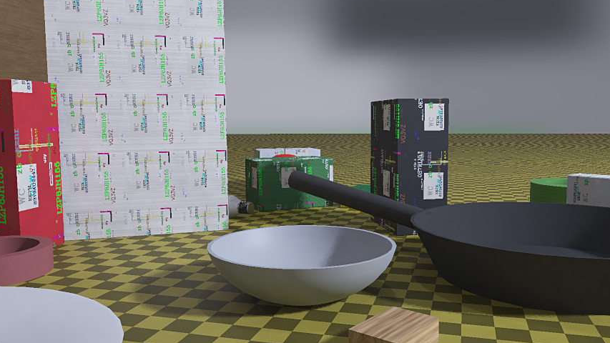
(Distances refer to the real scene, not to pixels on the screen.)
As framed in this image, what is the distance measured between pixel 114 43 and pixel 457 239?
428 millimetres

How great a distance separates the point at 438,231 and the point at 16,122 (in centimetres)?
42.3

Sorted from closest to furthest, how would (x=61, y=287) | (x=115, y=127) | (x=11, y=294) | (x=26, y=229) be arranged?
(x=11, y=294) < (x=61, y=287) < (x=26, y=229) < (x=115, y=127)

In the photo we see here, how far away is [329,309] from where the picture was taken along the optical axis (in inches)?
15.05

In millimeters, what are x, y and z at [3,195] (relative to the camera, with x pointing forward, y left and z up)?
(528, 296, -24)

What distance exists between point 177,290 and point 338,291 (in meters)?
0.139

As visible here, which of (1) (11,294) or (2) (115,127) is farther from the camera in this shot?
(2) (115,127)

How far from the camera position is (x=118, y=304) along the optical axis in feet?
1.301

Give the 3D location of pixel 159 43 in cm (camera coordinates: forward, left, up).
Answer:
(61.7, 16.8, 14.8)

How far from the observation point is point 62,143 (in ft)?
1.958

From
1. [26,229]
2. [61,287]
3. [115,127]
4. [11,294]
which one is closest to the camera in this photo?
[11,294]

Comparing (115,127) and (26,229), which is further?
(115,127)

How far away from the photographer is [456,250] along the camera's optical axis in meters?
0.399

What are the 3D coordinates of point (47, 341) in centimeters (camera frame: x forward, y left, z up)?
(30.7, 14.7, -9.7)

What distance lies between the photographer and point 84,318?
33.0cm

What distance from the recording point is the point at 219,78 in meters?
0.640

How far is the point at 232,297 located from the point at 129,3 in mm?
374

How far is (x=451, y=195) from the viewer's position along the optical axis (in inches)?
37.10

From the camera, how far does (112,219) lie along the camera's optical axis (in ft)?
2.032

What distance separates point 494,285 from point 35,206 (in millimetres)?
445

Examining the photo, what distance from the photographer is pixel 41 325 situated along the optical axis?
12.96 inches

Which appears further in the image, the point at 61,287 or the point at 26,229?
the point at 26,229

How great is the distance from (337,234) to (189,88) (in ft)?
0.893
